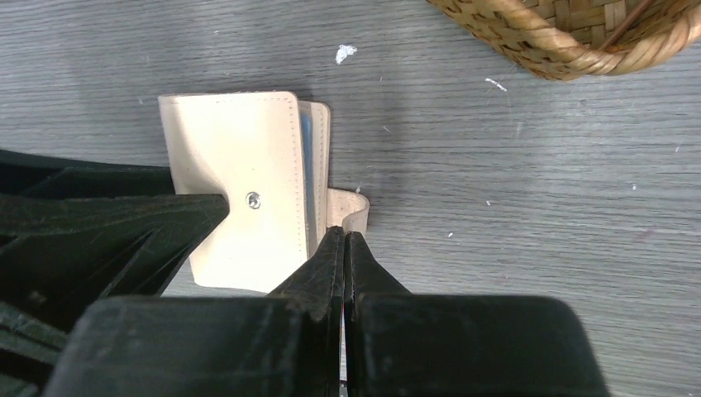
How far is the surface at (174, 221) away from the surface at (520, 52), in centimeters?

14.7 cm

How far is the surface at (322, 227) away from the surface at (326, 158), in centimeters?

3.5 cm

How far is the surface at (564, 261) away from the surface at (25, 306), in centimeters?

20.8 cm

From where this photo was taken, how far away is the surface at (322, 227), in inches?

7.1 in

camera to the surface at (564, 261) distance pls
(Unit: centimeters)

16.3 cm

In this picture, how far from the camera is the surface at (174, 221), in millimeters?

154 mm

